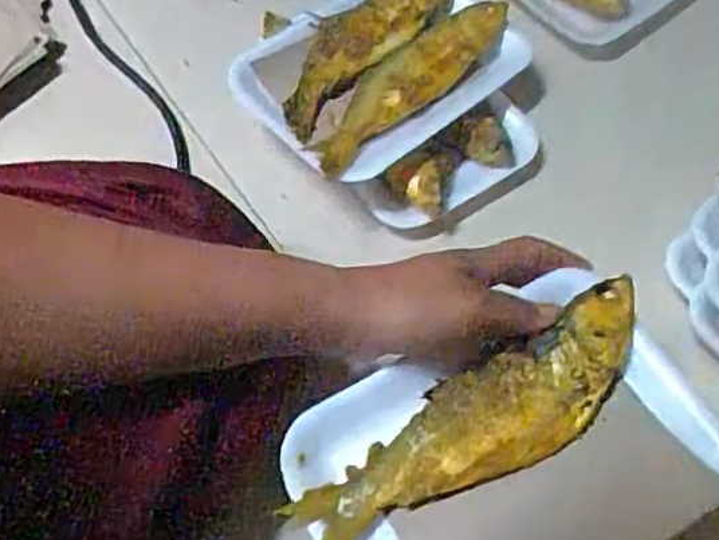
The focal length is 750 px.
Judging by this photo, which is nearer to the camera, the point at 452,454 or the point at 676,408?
the point at 452,454

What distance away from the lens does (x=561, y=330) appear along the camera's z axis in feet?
1.209

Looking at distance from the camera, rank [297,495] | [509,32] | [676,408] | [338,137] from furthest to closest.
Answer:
1. [509,32]
2. [338,137]
3. [676,408]
4. [297,495]

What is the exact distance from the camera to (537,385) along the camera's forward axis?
0.364 meters

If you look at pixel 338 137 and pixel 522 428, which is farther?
pixel 338 137

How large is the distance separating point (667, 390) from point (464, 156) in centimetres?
20.0

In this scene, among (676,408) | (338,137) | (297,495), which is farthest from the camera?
(338,137)

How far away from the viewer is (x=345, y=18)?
52.7 centimetres

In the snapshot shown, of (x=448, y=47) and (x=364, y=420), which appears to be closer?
(x=364, y=420)

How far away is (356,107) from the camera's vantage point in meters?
0.484

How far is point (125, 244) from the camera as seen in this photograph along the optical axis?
304 mm

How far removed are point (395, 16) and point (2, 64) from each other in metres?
0.295

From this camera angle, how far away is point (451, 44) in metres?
0.518

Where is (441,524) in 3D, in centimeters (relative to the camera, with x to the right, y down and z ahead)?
(4.4, 13.7, 40.7)

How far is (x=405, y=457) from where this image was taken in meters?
0.347

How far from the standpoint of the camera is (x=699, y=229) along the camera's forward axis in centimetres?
45.2

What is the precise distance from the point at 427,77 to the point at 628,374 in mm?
238

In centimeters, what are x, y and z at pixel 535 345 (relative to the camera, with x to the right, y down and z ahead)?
(8.6, 3.7, 37.2)

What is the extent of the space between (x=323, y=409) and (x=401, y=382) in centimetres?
4.0

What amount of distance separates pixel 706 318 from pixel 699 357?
1.13 inches

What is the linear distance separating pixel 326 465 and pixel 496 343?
0.101 meters

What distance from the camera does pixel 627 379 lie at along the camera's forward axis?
380mm

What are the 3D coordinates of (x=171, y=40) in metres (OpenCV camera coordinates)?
(-0.185, -0.225, 0.733)
